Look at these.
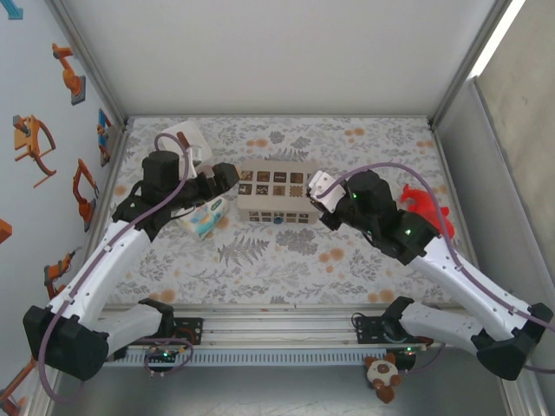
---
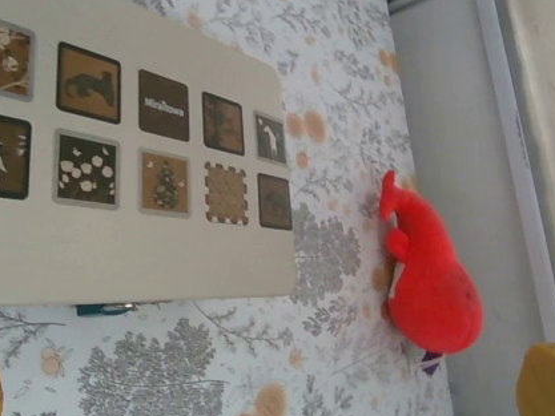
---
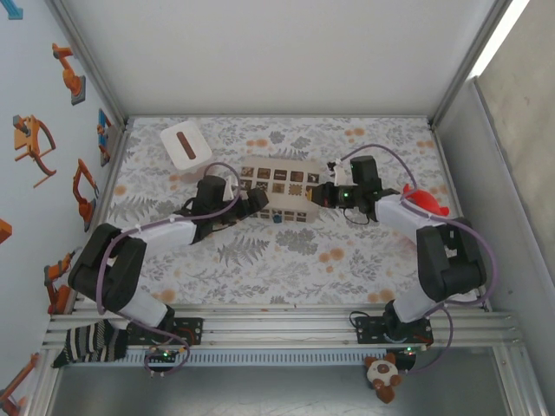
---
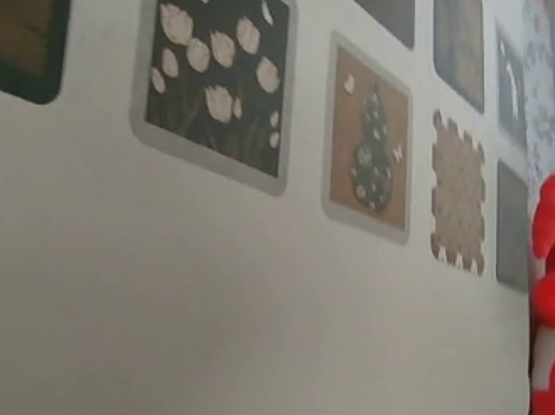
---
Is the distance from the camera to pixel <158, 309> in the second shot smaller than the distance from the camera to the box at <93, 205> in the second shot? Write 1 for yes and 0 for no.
0
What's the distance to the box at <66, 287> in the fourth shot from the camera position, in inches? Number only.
3.1
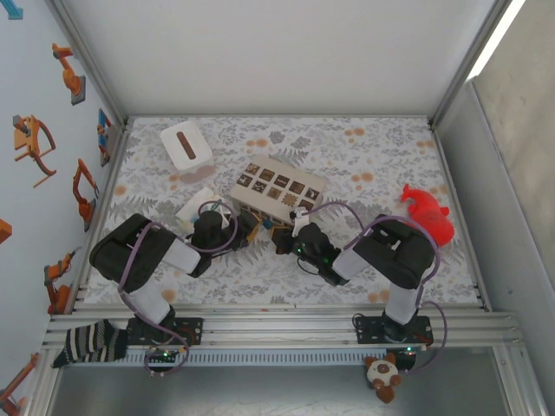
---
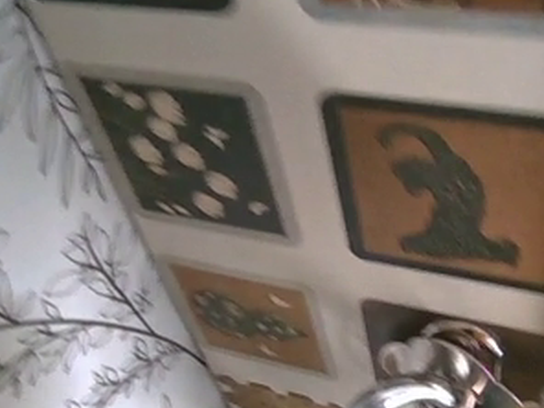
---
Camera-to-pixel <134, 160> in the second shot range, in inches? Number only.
11.4
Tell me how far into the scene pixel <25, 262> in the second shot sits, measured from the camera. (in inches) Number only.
9.2
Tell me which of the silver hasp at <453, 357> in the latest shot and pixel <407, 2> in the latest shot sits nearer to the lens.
pixel <407, 2> in the latest shot
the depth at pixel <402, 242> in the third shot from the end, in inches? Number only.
6.2
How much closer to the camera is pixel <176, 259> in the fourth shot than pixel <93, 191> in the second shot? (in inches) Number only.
6.8
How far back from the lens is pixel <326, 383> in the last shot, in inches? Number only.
5.2
